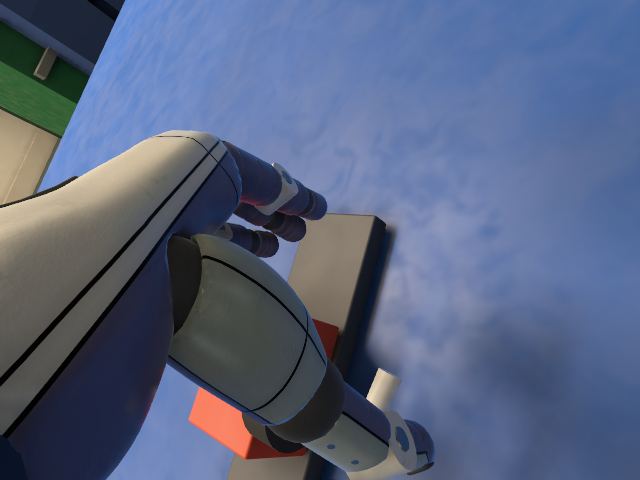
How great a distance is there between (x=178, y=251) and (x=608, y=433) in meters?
0.23

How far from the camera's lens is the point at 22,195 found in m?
4.08

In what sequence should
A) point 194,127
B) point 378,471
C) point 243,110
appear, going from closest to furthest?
1. point 378,471
2. point 243,110
3. point 194,127

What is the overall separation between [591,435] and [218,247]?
216mm

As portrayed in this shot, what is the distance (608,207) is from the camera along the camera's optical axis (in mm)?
233

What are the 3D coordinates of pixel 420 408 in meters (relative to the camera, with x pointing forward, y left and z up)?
(0.258, -0.063, -0.105)

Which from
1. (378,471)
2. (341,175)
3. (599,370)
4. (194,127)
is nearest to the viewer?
(378,471)

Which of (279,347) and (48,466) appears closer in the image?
(48,466)

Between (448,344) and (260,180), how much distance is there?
0.576ft

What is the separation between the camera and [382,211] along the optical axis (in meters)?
0.33

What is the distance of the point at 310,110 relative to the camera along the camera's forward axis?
0.43 m

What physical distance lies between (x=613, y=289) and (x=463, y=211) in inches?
3.90

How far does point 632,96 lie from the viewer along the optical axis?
0.804 ft

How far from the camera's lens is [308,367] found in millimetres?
94

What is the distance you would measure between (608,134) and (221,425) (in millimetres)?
293

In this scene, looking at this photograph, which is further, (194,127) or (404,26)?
(194,127)

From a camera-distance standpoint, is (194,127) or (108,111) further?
(108,111)

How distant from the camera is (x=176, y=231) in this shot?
0.280 ft

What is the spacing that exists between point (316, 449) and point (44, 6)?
2131mm

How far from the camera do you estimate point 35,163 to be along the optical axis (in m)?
4.14

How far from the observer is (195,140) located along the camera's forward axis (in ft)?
0.37

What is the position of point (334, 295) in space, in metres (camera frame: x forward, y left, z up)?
(0.306, -0.011, -0.041)

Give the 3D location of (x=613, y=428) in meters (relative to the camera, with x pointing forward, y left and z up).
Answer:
(0.199, -0.142, -0.091)
